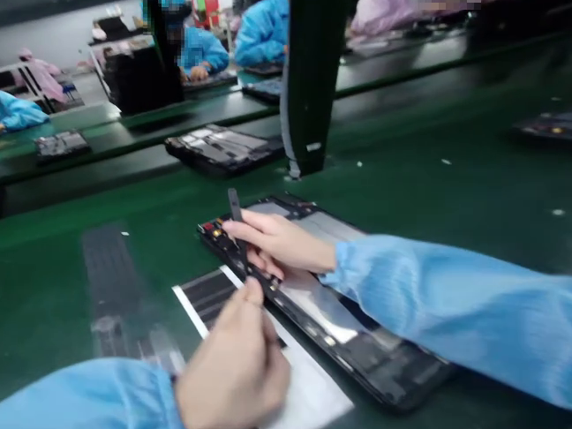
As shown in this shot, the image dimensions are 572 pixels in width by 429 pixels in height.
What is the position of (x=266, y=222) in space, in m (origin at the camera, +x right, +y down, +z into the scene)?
(-0.019, 0.011, 0.305)

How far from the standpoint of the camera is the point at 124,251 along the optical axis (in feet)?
1.143

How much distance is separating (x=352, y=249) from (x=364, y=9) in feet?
6.968

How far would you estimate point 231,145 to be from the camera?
22.71 inches

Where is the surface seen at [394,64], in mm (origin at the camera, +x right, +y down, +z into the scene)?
(647, -1239, 1970)

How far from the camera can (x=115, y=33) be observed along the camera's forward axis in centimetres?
225.6

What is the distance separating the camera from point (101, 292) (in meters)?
0.298

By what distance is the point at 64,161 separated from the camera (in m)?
0.558

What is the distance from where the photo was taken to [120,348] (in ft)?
0.849

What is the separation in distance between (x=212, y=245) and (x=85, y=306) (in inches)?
6.99

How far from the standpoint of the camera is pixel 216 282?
33.0 centimetres

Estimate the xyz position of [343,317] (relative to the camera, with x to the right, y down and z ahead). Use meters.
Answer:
(0.041, 0.114, 0.298)

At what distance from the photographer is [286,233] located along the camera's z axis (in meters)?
0.299

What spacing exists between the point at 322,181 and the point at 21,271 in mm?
493

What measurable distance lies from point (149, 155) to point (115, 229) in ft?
1.087

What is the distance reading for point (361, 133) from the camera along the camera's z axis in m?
0.681

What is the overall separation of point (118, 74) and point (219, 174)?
27.10 inches

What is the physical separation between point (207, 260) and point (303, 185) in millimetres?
235
